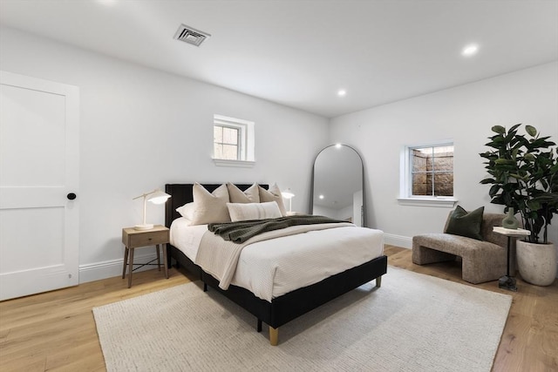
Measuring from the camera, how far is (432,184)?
420 cm

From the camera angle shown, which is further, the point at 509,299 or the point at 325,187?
the point at 325,187

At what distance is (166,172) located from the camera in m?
3.29

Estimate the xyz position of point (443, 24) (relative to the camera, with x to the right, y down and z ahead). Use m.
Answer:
(1.51, -1.48, 2.28)

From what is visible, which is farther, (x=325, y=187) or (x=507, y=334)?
(x=325, y=187)

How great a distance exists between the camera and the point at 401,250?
13.5ft

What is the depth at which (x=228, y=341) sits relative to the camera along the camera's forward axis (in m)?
1.74

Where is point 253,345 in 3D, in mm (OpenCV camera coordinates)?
(-176, 1090, 1694)

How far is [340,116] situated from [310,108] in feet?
2.76

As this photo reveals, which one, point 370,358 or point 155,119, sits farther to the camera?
point 155,119

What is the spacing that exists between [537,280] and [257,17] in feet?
13.0

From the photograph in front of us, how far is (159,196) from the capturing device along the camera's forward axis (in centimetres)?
283

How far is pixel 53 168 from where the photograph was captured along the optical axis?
8.34ft

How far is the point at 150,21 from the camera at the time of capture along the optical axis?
2.26 m

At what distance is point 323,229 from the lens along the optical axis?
2619 mm

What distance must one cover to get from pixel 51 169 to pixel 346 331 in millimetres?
3171

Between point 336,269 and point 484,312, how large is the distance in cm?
135

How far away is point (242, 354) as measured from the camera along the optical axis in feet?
5.28

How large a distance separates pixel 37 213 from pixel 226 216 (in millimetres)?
1840

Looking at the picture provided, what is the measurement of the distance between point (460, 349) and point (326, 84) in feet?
10.9

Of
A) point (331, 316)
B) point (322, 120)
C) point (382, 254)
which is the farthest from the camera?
point (322, 120)

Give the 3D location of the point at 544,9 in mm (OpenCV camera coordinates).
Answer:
(2210, -1473, 2064)

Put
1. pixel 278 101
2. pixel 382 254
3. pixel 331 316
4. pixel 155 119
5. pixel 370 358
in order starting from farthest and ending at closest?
pixel 278 101, pixel 155 119, pixel 382 254, pixel 331 316, pixel 370 358
